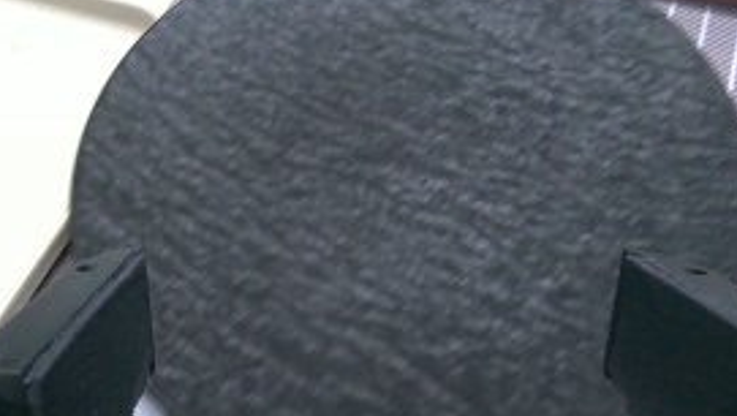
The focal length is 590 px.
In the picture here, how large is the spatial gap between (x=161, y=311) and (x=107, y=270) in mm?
89

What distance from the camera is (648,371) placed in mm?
90

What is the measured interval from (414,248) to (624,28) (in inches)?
4.25

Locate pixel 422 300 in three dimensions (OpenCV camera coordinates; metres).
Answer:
(0.016, 0.027, 0.173)

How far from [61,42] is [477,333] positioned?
210mm

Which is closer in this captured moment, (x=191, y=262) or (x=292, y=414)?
(x=292, y=414)

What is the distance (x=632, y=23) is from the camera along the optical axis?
21.3cm

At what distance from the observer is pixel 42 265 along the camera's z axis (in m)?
0.188

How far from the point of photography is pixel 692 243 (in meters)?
0.170

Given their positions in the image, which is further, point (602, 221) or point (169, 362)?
point (602, 221)

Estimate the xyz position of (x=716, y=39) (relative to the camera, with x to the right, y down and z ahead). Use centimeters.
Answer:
(13.1, -6.3, 23.6)

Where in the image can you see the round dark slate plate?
(417, 205)

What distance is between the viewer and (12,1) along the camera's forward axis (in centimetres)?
26.0

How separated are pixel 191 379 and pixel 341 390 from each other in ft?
0.134

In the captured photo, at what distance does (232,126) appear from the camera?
205 mm

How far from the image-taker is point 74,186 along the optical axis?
0.185 m

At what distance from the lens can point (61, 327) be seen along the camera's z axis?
6.8cm

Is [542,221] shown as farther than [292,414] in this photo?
Yes
